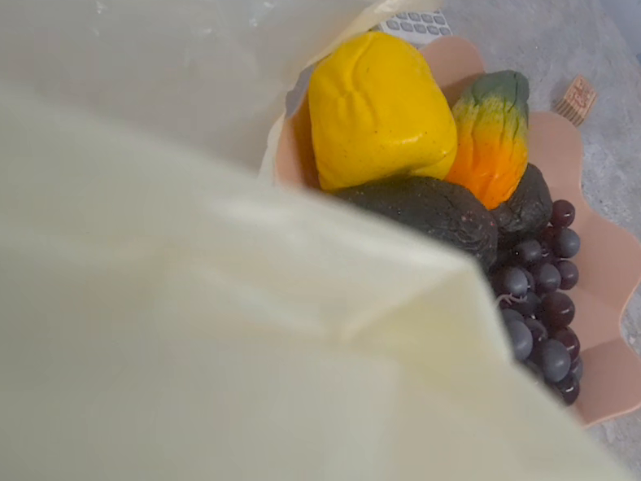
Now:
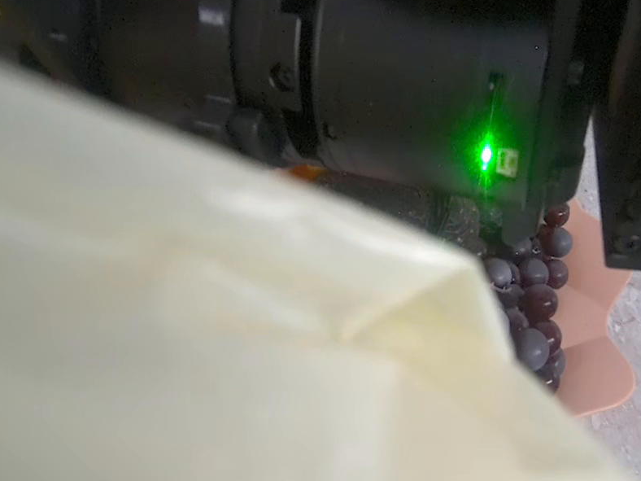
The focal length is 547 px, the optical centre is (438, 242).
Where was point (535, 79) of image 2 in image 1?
moved
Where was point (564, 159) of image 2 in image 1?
moved
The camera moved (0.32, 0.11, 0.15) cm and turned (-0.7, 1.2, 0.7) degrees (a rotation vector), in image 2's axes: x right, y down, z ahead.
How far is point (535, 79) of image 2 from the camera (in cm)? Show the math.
Same point in image 1: it moved, so can't triangulate
Depth ≈ 10.1 cm
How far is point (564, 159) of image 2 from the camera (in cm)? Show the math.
Same point in image 1: it moved, so can't triangulate
Depth ≈ 11.5 cm
